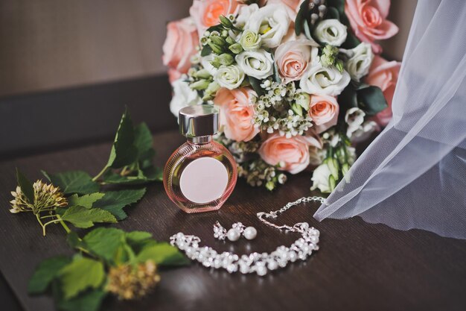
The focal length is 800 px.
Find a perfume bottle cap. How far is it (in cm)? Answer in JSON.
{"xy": [199, 120], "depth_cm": 69.6}
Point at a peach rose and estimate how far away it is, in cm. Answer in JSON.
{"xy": [385, 83], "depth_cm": 77.6}
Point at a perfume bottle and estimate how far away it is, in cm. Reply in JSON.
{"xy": [199, 163], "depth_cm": 71.7}
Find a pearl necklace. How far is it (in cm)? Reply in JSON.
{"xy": [254, 257], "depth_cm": 66.1}
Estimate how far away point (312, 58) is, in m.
0.744
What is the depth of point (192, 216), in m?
0.730
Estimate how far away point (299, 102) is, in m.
0.745
